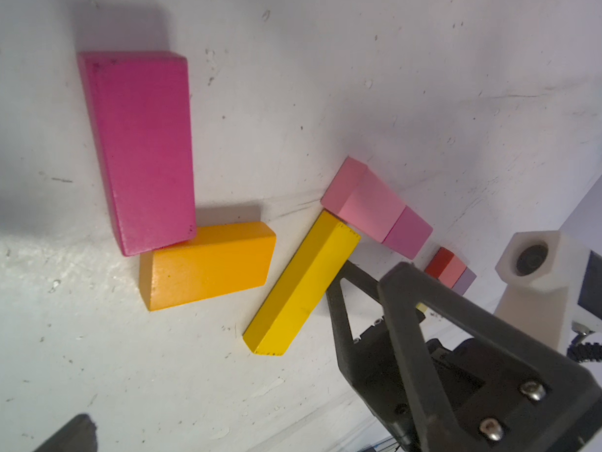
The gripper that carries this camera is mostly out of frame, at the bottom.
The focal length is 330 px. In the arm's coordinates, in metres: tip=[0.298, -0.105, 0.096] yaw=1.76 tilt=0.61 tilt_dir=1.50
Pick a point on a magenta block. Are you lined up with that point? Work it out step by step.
Magenta block: at (142, 150)
Where the gripper would land if lowered vertically: (175, 293)
Offset right in the picture ~ -0.002 m
Offset up in the picture ~ 0.058 m
Picture right, in the arm's axes = (cos(yaw), sin(yaw)) = (cos(1.76), sin(1.76)) = (-0.188, 0.982)
Picture up, in the arm's axes = (-sin(yaw), cos(yaw)) = (-0.982, -0.188)
Move = offset right * picture right + offset up * picture up = -0.002 * (-0.188, 0.982) + 0.058 * (-0.982, -0.188) = (-0.057, -0.013) m
Goal = tip + move = (0.298, -0.105) + (-0.057, -0.013) = (0.241, -0.118) m
Distance to move = sqrt((-0.057)**2 + (-0.013)**2) = 0.058 m
Lined up (within 0.02 m)? 0.058 >= 0.02, so no
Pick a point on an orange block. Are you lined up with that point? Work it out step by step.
Orange block: at (209, 263)
Where the gripper would land if lowered vertically: (175, 293)
Offset right in the picture ~ 0.017 m
Offset up in the picture ~ 0.007 m
Picture right, in the arm's axes = (cos(yaw), sin(yaw)) = (cos(1.76), sin(1.76)) = (-0.188, 0.982)
Picture up, in the arm's axes = (-sin(yaw), cos(yaw)) = (-0.982, -0.188)
Move = offset right * picture right + offset up * picture up = 0.017 * (-0.188, 0.982) + 0.007 * (-0.982, -0.188) = (-0.010, 0.015) m
Goal = tip + move = (0.298, -0.105) + (-0.010, 0.015) = (0.288, -0.090) m
Distance to move = sqrt((-0.010)**2 + 0.015**2) = 0.018 m
Lined up (within 0.02 m)? 0.018 < 0.02, so yes
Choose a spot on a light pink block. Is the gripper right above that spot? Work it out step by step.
Light pink block: at (361, 199)
Where the gripper would land if lowered vertically: (175, 293)
Offset right in the picture ~ 0.110 m
Offset up in the picture ~ 0.009 m
Picture right, in the arm's axes = (cos(yaw), sin(yaw)) = (cos(1.76), sin(1.76)) = (-0.188, 0.982)
Picture up, in the arm's axes = (-sin(yaw), cos(yaw)) = (-0.982, -0.188)
Move = offset right * picture right + offset up * picture up = 0.110 * (-0.188, 0.982) + 0.009 * (-0.982, -0.188) = (-0.030, 0.106) m
Goal = tip + move = (0.298, -0.105) + (-0.030, 0.106) = (0.268, 0.001) m
Distance to move = sqrt((-0.030)**2 + 0.106**2) = 0.110 m
Lined up (within 0.02 m)? 0.110 >= 0.02, so no
